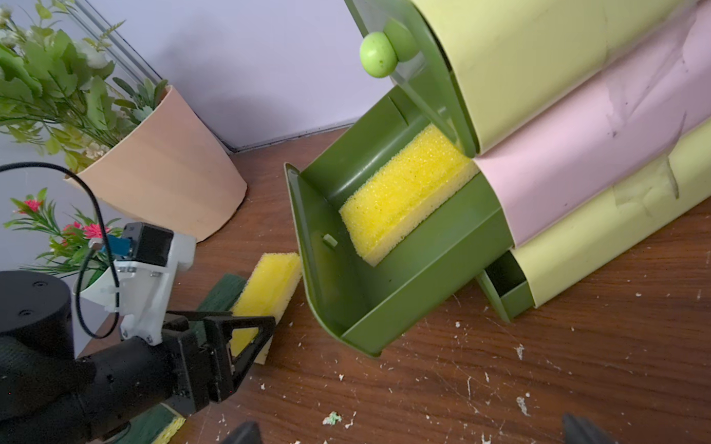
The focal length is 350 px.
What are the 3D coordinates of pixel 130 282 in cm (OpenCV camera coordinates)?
(-18.3, 4.7, 30.5)

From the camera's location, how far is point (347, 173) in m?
0.36

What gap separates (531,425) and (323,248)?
0.19 meters

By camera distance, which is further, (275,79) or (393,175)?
(275,79)

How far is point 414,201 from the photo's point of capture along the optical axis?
278 millimetres

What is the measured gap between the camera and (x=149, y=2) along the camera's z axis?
0.65 m

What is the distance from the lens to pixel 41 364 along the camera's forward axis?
0.733ft

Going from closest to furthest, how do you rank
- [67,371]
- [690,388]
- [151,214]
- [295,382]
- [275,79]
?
[690,388] → [67,371] → [295,382] → [151,214] → [275,79]

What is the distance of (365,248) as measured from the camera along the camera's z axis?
0.939 feet

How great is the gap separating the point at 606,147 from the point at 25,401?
1.197 feet

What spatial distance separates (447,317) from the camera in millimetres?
316

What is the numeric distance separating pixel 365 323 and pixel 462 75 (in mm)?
137

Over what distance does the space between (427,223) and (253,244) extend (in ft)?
1.22

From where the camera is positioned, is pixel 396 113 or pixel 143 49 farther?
pixel 143 49

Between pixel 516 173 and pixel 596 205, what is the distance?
0.264 ft

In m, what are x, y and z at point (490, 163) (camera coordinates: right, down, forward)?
(0.071, -0.028, 0.175)

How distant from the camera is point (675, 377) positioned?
20.0cm

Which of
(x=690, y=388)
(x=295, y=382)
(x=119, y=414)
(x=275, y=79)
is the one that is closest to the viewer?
(x=690, y=388)

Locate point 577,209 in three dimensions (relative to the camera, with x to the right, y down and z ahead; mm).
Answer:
(144, -8, 209)

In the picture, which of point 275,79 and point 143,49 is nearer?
point 275,79

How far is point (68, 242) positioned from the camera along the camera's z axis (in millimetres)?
558

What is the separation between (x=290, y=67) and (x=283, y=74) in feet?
0.08

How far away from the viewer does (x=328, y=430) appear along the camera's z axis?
12.03 inches
